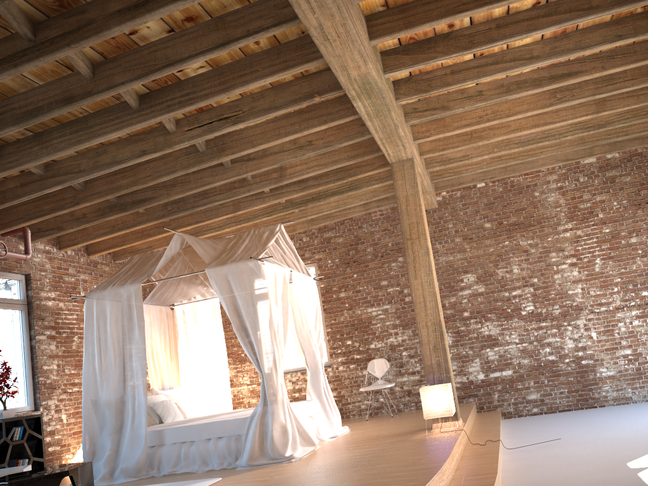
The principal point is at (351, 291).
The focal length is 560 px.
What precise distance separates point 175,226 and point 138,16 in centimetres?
473

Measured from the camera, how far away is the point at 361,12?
4338 millimetres

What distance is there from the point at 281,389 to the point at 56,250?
4353mm

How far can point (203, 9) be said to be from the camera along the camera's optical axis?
412 centimetres

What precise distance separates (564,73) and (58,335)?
7136 mm

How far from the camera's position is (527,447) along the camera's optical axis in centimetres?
599

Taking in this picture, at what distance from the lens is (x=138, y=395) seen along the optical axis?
6106 mm

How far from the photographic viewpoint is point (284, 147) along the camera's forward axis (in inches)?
258

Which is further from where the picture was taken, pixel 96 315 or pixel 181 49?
pixel 96 315

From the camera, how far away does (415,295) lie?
637cm

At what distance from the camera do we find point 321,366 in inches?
286

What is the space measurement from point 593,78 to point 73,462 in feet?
26.6

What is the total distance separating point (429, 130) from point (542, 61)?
169cm

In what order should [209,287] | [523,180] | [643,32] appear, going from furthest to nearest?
[523,180] → [209,287] → [643,32]

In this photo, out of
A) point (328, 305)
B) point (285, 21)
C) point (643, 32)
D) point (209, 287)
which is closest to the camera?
point (285, 21)

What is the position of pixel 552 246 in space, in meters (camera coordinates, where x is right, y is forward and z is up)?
(3.07, 8.54, 0.69)

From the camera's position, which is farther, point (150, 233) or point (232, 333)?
point (232, 333)

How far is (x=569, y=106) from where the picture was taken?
690 centimetres

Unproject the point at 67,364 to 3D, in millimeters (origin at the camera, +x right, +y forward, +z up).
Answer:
(-3950, 7760, -1013)

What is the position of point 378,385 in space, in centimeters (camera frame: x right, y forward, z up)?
(41, 843, -143)

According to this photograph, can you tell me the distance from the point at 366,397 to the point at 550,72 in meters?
5.47

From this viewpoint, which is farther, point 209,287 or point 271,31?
point 209,287

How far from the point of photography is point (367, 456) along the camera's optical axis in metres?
5.13
